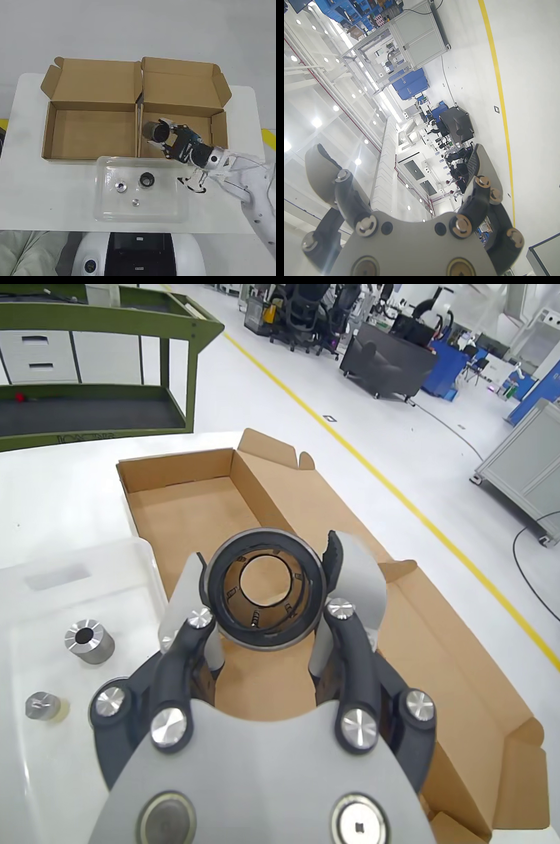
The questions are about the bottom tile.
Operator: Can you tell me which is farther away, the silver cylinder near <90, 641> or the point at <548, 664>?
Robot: Probably the point at <548, 664>.
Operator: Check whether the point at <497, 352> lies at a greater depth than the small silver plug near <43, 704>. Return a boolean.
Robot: true
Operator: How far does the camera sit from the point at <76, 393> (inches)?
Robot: Roughly 33.2 in.
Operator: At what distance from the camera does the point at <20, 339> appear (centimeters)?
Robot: It's roughly 107.0 cm from the lens.
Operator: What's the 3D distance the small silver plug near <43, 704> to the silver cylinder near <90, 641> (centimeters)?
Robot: Around 6.8 cm, point to point.
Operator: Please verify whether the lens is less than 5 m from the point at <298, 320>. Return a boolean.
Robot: true
